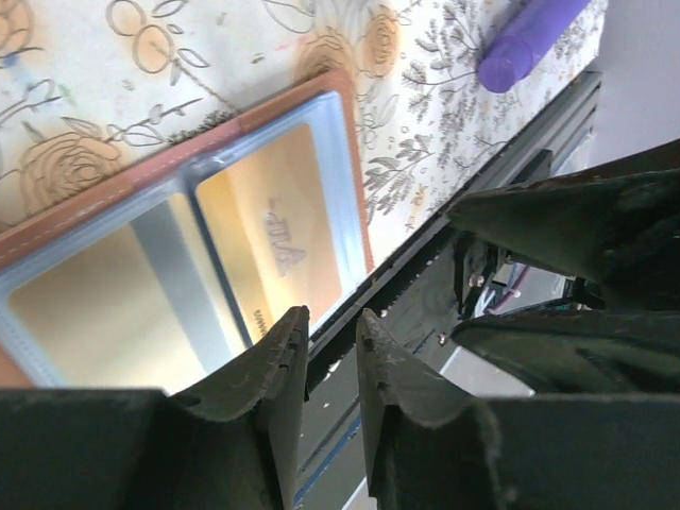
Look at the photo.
The spot at column 132, row 270 lies at roughly 13.2 cm from the camera.
Looking at the spot at column 88, row 344 and the spot at column 281, row 308, what sits nearer the lens is the spot at column 88, row 344.
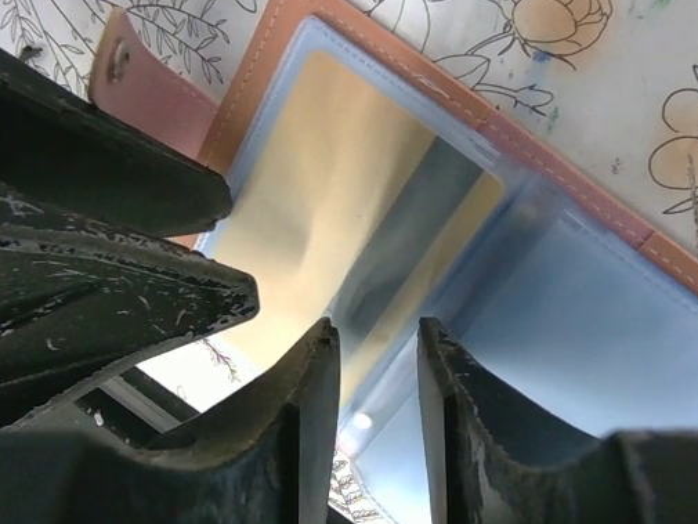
The spot at column 563, row 232 lies at roughly 12.8 cm from the camera.
Looking at the spot at column 49, row 499 and the spot at column 281, row 260, what sits nearer the lens is the spot at column 49, row 499.
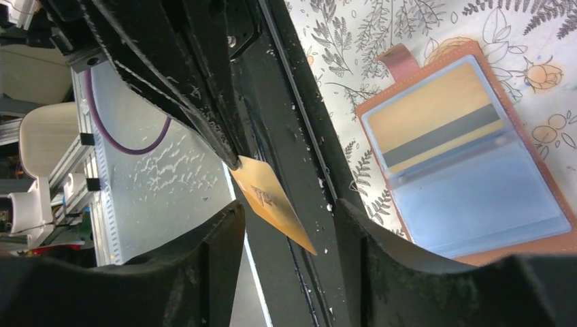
The spot at column 160, row 174 lies at roughly 47.3 cm from the camera.
Looking at the spot at column 216, row 239 and the spot at column 188, row 283, what sits nearer the lens is the spot at column 188, row 283.
